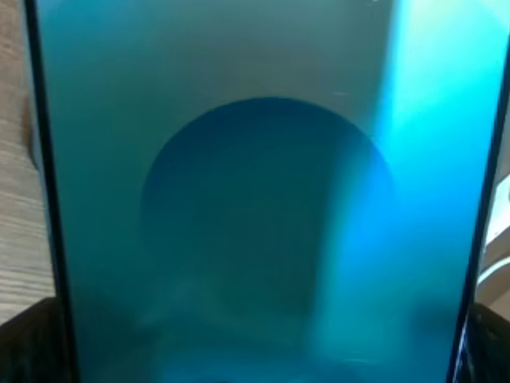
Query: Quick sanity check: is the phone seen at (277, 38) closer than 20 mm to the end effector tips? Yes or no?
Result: no
